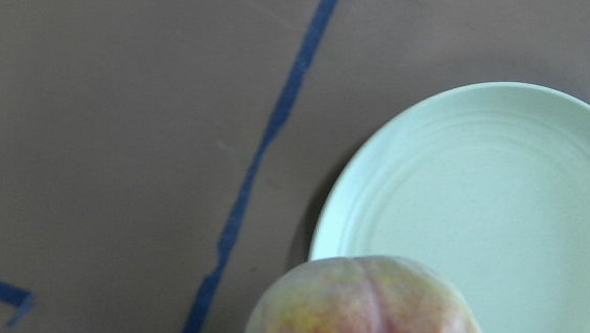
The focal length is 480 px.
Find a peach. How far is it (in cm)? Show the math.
Pixel: (364, 309)
Edges: (256, 306), (467, 306)
Size in the image = 467 − 256 = 211 px
Real size ≈ 6.3 cm
Depth = focal length × real size ÷ size in the image = 480 × 6.3 ÷ 211 = 14.3 cm
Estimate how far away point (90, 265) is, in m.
0.258
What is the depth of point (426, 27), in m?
0.285
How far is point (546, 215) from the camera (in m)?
0.281
